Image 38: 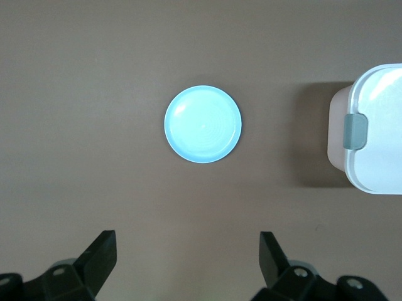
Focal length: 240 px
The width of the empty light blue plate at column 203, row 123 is 187 millimetres.
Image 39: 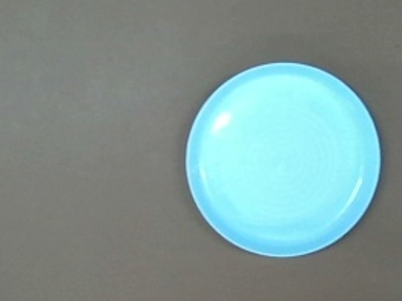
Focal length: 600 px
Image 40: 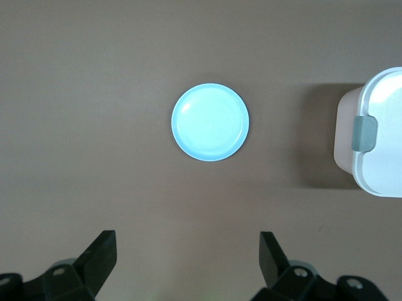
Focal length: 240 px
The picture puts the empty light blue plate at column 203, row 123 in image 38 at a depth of 598 millimetres.
